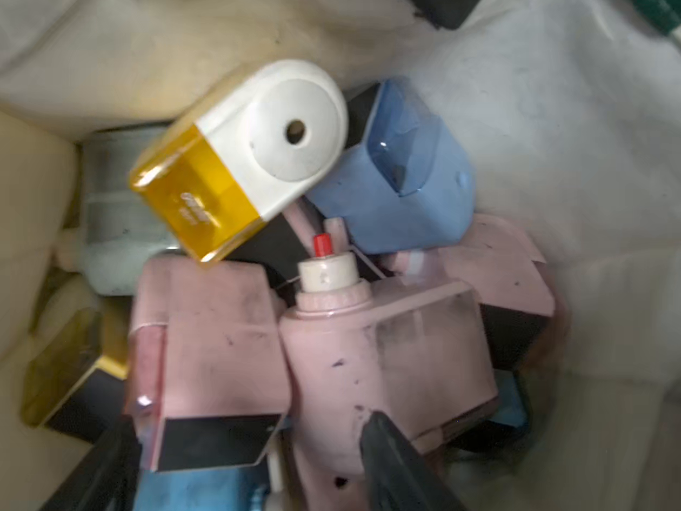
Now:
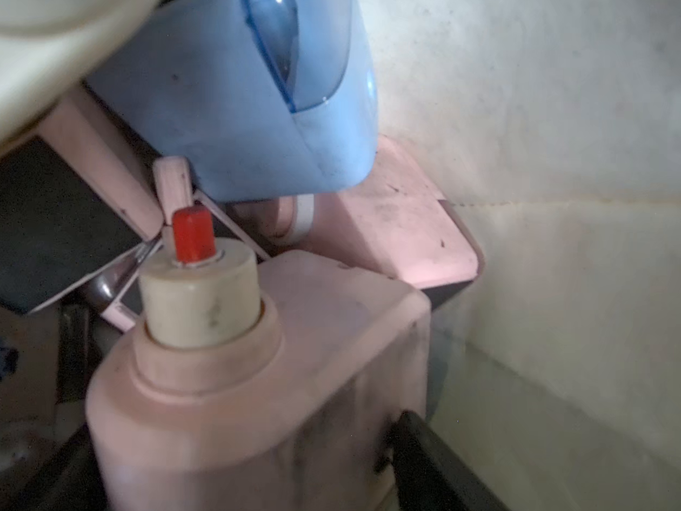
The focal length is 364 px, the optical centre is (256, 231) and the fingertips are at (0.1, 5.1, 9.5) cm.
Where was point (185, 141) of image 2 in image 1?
[345, 214]
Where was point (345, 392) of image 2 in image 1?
[406, 317]
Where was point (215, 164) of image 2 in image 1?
[363, 229]
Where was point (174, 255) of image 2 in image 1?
[314, 254]
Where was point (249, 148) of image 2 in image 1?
[379, 217]
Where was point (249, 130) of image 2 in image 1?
[377, 207]
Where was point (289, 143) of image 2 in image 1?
[400, 213]
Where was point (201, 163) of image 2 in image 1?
[354, 227]
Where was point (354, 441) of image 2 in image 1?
[420, 350]
